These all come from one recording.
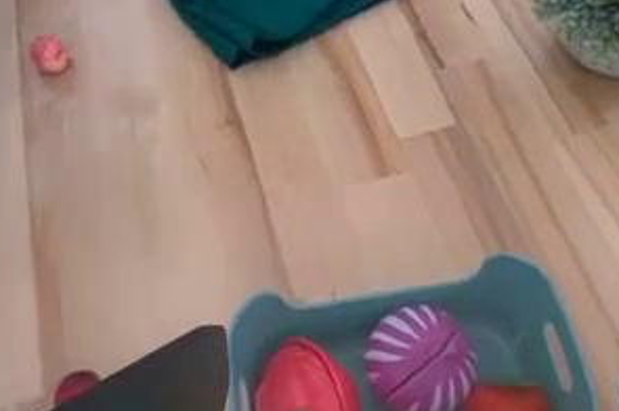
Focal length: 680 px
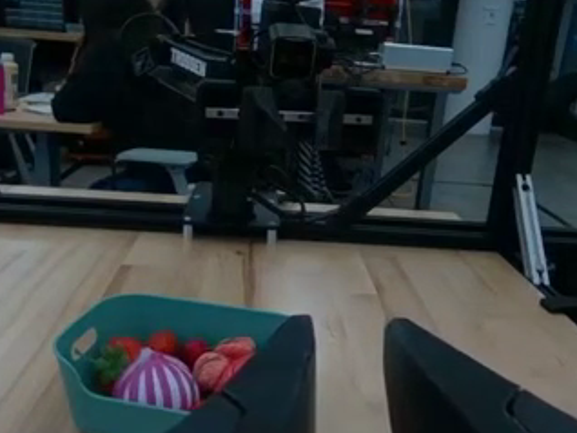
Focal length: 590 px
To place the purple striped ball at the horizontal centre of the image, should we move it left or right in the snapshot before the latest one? left
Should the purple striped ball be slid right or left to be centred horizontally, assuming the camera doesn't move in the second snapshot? right
